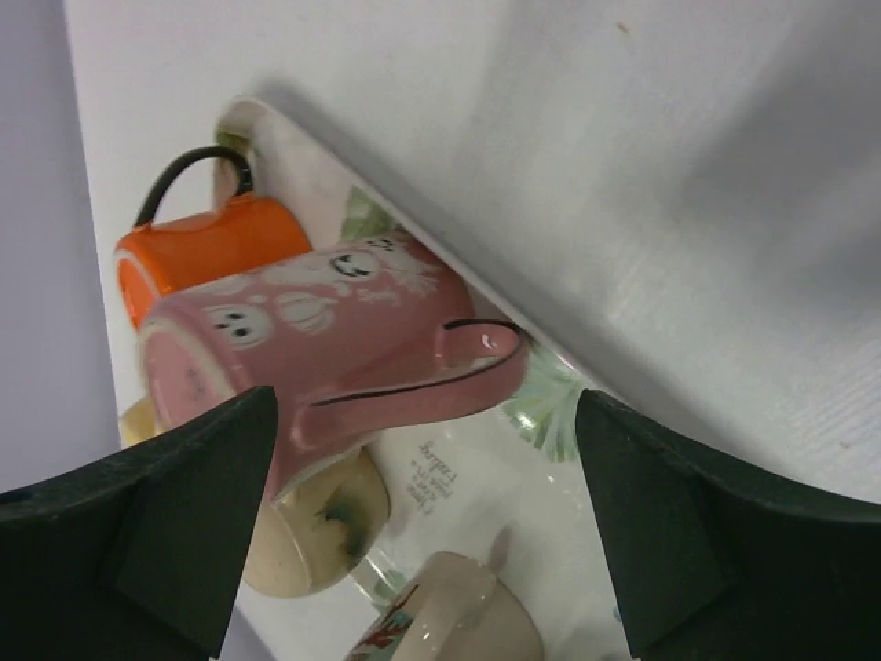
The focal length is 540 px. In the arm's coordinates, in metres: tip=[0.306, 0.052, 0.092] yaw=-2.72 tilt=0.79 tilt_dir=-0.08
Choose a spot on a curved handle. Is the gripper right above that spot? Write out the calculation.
Curved handle: pixel (457, 391)
Going straight down, the gripper lands at: (590, 288)
Gap right in the image ≈ -0.015 m
Gap up in the image ≈ -0.023 m
Image right, in the arm's axes = (cos(yaw), sin(yaw)) = (cos(-2.72), sin(-2.72)) = (-0.912, -0.409)
Image up, in the arm's axes = (-sin(yaw), cos(yaw)) = (0.409, -0.912)
Move = gap right × image right + gap up × image up = -0.015 × (-0.912, -0.409) + (-0.023) × (0.409, -0.912) = (0.004, 0.027) m
Goal = tip + move = (0.306, 0.052) + (0.004, 0.027) = (0.310, 0.079) m
Distance to move = √(0.004² + 0.027²) = 0.027 m
Lined up (within 0.02 m)? 0.027 ≥ 0.02, so no
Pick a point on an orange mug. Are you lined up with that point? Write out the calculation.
Orange mug: pixel (185, 254)
Going straight down, the gripper lands at: (590, 288)
Gap right in the image ≈ -0.186 m
Gap up in the image ≈ -0.014 m (measured in the arm's xy plane; from this camera angle, the point appears above the landing spot)
Image right, in the arm's axes = (cos(yaw), sin(yaw)) = (cos(-2.72), sin(-2.72)) = (-0.912, -0.409)
Image up, in the arm's axes = (-sin(yaw), cos(yaw)) = (0.409, -0.912)
Move = gap right × image right + gap up × image up = -0.186 × (-0.912, -0.409) + (-0.014) × (0.409, -0.912) = (0.164, 0.089) m
Goal = tip + move = (0.306, 0.052) + (0.164, 0.089) = (0.470, 0.141) m
Distance to move = √(0.164² + 0.089²) = 0.187 m
Lined up (within 0.02 m)? 0.187 ≥ 0.02, so no
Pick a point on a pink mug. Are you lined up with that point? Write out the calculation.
Pink mug: pixel (365, 336)
Going straight down, the gripper lands at: (590, 288)
Gap right in the image ≈ -0.054 m
Gap up in the image ≈ -0.012 m
Image right, in the arm's axes = (cos(yaw), sin(yaw)) = (cos(-2.72), sin(-2.72)) = (-0.912, -0.409)
Image up, in the arm's axes = (-sin(yaw), cos(yaw)) = (0.409, -0.912)
Move = gap right × image right + gap up × image up = -0.054 × (-0.912, -0.409) + (-0.012) × (0.409, -0.912) = (0.044, 0.033) m
Goal = tip + move = (0.306, 0.052) + (0.044, 0.033) = (0.350, 0.085) m
Distance to move = √(0.044² + 0.033²) = 0.055 m
Lined up (within 0.02 m)? 0.055 ≥ 0.02, so no
